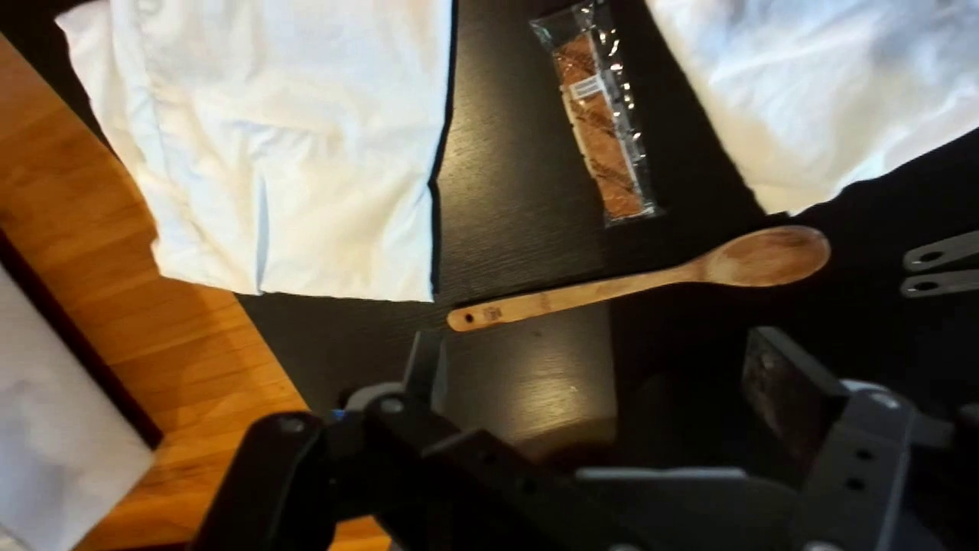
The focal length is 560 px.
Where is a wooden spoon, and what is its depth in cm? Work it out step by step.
Position in the image: (773, 257)
Opposite edges: (447, 322), (829, 245)
Size in the image = sqrt((829 - 447)**2 + (322 - 245)**2) = 390 px
Actual size ~ 30.6 cm
Distance = focal length * actual size / size in the image = 560 * 30.6 / 390 = 43.9 cm
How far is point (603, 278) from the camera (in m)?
0.458
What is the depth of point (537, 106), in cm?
40.4
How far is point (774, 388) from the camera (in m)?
0.144
